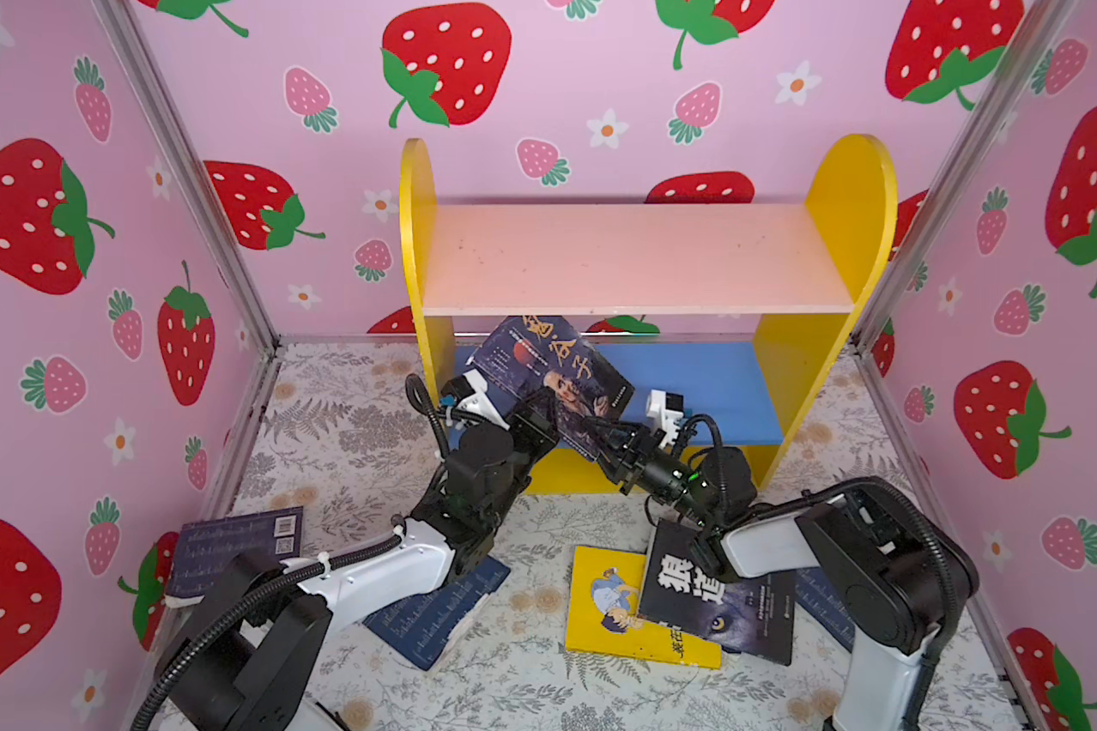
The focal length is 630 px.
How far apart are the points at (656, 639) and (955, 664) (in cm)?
40.7
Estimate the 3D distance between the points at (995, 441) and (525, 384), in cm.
70.5
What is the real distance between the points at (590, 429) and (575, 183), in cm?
43.9
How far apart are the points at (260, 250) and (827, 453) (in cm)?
105.4
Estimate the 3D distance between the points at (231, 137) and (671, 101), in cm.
67.1
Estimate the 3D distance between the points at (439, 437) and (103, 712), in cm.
57.9
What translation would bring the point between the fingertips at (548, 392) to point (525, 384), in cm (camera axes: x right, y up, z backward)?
-3.1, 1.0, 1.5
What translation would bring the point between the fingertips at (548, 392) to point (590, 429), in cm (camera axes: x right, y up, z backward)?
5.5, -4.9, 0.0
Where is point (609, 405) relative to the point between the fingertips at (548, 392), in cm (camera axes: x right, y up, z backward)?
8.6, -1.8, -4.1
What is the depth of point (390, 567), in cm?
55.8
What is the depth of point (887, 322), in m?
1.217
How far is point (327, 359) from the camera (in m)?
1.212
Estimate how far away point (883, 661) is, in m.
0.558
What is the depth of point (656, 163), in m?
1.009
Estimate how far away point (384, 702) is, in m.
0.819
